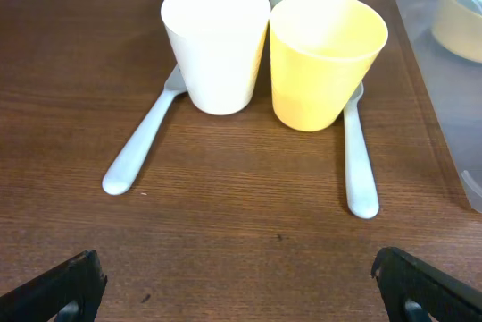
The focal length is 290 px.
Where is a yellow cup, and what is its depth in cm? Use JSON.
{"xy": [328, 32], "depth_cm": 22.3}
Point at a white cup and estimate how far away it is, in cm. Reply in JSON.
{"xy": [223, 62], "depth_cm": 19.8}
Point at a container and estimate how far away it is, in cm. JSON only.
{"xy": [468, 34], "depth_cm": 26.9}
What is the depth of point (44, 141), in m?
0.24
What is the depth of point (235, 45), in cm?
18.8
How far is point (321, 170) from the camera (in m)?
0.23
